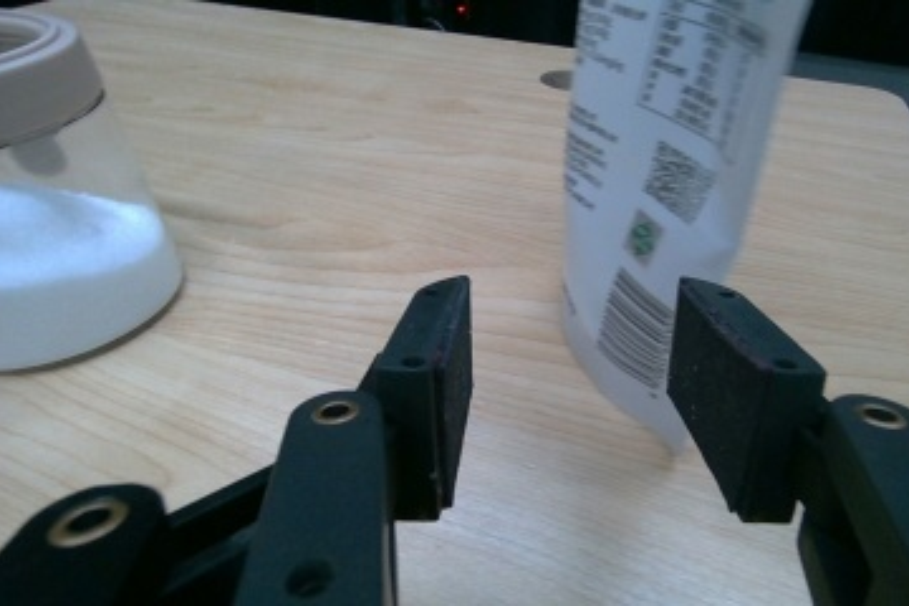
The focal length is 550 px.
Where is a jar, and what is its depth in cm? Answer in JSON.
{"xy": [87, 268], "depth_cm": 17.5}
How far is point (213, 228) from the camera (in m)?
0.251
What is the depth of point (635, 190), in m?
0.151
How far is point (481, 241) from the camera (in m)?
0.251
